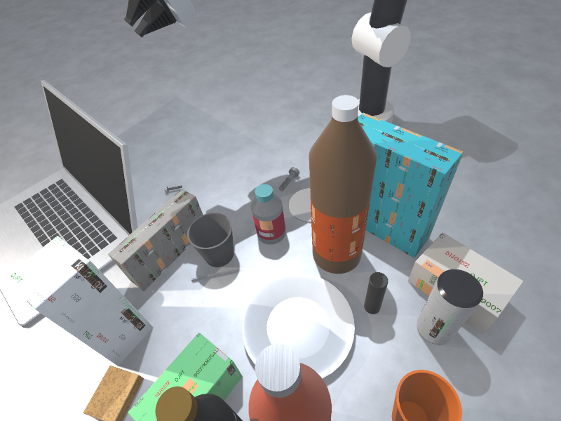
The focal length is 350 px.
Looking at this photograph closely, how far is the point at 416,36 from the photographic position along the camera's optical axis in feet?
3.726

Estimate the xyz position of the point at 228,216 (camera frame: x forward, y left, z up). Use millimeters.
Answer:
(717, 105, -12)

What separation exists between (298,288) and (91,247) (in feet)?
1.348

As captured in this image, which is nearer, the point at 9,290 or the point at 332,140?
the point at 332,140

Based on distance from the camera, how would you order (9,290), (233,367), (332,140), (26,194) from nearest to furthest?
(332,140), (233,367), (9,290), (26,194)

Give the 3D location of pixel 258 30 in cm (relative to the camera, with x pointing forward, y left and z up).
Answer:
(127.0, 8.0, 65.0)

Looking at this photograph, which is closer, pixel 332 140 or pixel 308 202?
pixel 332 140

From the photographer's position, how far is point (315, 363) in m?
0.509

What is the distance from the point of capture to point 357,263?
0.614 m

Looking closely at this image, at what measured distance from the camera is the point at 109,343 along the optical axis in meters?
0.506

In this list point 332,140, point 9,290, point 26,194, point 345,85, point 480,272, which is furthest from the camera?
point 345,85

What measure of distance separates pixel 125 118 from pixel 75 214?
1.165 ft

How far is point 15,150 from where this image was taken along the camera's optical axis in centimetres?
93.1

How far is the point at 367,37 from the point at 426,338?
566 millimetres

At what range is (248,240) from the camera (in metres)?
0.674

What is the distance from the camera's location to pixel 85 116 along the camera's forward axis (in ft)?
2.047

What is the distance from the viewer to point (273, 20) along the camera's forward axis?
131.3cm

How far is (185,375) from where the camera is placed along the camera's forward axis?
45.4 centimetres

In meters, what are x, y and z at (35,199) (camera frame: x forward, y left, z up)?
(0.784, 0.546, 0.024)

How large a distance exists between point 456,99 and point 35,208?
1031 mm

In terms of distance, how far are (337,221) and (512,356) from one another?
1.035 feet

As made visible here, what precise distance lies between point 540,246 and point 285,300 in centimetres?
45.0
